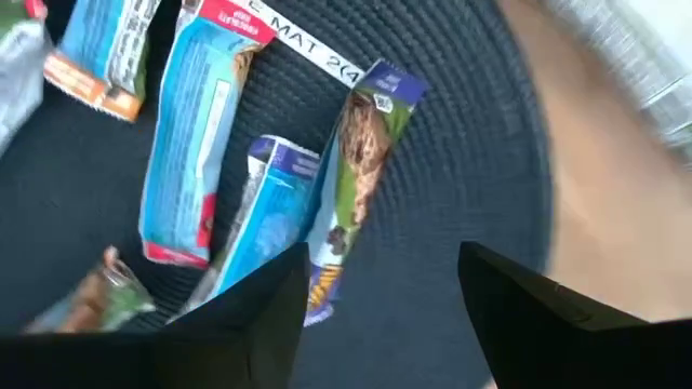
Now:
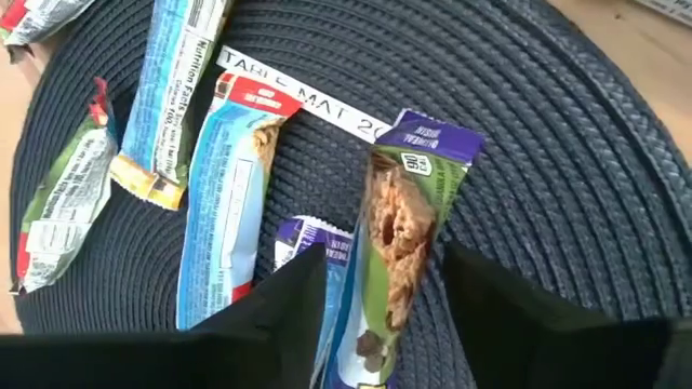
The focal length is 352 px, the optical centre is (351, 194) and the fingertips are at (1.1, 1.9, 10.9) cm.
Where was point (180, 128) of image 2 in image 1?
[143, 37]
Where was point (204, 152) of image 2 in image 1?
[179, 68]
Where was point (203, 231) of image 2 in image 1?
[177, 144]
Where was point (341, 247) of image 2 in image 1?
[307, 164]
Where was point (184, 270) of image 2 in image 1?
[152, 179]
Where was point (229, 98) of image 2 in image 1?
[201, 15]
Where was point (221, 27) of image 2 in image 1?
out of view
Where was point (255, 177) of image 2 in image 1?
[231, 97]
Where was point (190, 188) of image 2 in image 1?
[162, 101]
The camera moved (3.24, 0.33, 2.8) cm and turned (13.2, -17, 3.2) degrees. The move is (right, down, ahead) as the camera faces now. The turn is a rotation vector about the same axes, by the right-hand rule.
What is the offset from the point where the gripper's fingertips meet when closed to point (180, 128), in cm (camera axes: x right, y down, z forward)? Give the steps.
In image 1: (143, 37)
Lens distortion: small
With the camera's turn undone = (143, 37) rotated by (-13.2, 17, -3.2) degrees = (270, 146)
Disparity in x = 270 - 180 = 90 px
Pixels from centre = 270 - 351 = -81 px
Depth = (focal length * move right - pixels from centre * move ahead) / disparity = (352 * 3.24 - (-81) * 2.8) / 90 = (1140.48 - (-226.8)) / 90 = 1367.28 / 90 = 15.2 cm
Right of the camera = (x - centre x) * depth / focal length = (180 - 351) * 15.2 / 352 = -7.4 cm
Down from the camera = (y - centre y) * depth / focal length = (128 - 194) * 15.2 / 352 = -2.8 cm
From the fingertips = (right, down, depth) - fingertips = (-7.4, -2.8, 15.2) - (1.1, 1.9, 10.9) = (-8.5, -4.7, 4.3) cm
Is that point where the fingertips would close? no
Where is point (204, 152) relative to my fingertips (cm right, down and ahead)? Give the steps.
In image 1: (179, 68)
Lens distortion: small
With the camera's turn undone = (179, 68) rotated by (-13.2, 17, -3.2) degrees = (297, 167)
Disparity in x = 297 - 204 = 93 px
Pixels from centre = 297 - 351 = -54 px
Depth = (focal length * move right - pixels from centre * move ahead) / disparity = (352 * 3.24 - (-54) * 2.8) / 93 = (1140.48 - (-151.2)) / 93 = 1291.68 / 93 = 13.9 cm
Right of the camera = (x - centre x) * depth / focal length = (204 - 351) * 13.9 / 352 = -5.8 cm
Down from the camera = (y - centre y) * depth / focal length = (152 - 194) * 13.9 / 352 = -1.7 cm
From the fingertips = (right, down, depth) - fingertips = (-5.8, -1.7, 13.9) - (1.1, 1.9, 10.9) = (-6.9, -3.6, 3.0) cm
Is that point where the fingertips would close? no
